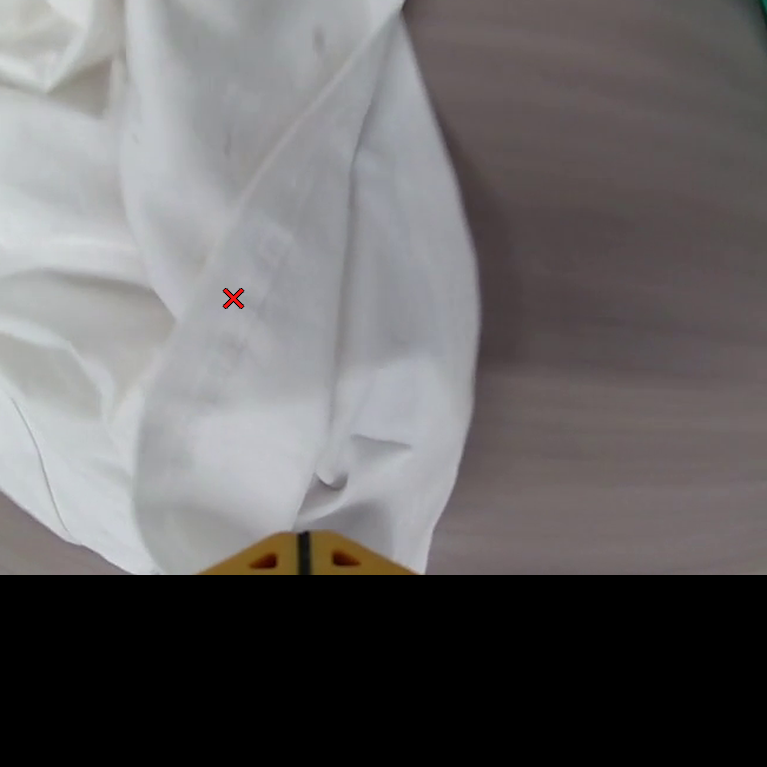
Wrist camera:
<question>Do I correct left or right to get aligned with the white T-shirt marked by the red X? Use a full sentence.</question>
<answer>Relative to the gripper, the white T-shirt marked by the red X is on the left.</answer>
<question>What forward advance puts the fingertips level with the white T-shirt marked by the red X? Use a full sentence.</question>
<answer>The forward distance from the fingertips along the tool axis to the white T-shirt marked by the red X is 9cm.</answer>
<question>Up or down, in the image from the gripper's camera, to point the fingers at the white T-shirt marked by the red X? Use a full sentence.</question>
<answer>In this camera frame, the fingers aim at the white T-shirt marked by the red X once they move up.</answer>
